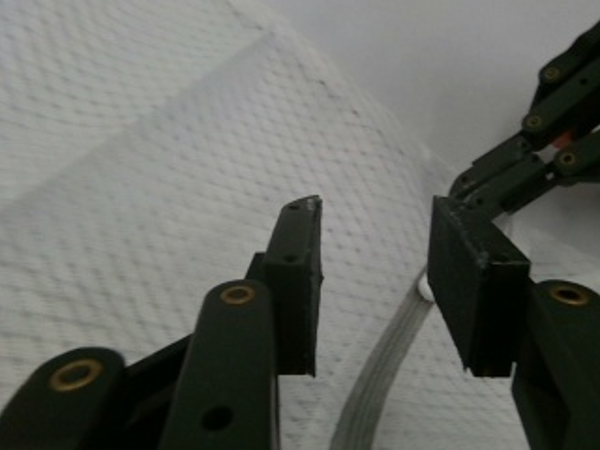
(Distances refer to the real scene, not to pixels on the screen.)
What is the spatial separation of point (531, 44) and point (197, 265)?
0.26m

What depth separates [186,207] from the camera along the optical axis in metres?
0.15

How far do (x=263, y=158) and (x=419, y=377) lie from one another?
103 millimetres

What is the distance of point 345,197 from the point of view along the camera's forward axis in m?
0.17

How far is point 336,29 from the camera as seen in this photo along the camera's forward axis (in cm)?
20.7

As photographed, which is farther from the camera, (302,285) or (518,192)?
(518,192)

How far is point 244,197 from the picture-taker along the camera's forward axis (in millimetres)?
155

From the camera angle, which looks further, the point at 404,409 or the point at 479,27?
the point at 479,27

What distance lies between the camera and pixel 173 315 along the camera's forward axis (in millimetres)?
132

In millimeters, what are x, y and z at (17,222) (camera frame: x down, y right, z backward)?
(-1, -86, -131)

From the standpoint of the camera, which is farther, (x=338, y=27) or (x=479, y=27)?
(x=479, y=27)

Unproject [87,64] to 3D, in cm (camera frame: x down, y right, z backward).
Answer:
(-6.0, -8.0, -15.9)

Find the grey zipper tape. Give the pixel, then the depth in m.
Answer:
(389, 360), 0.143 m

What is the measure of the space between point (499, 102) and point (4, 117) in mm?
229

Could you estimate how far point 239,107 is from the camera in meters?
0.17

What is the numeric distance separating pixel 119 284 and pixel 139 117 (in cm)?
6.4

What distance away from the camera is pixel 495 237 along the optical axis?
0.269 feet

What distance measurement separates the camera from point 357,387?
0.14m
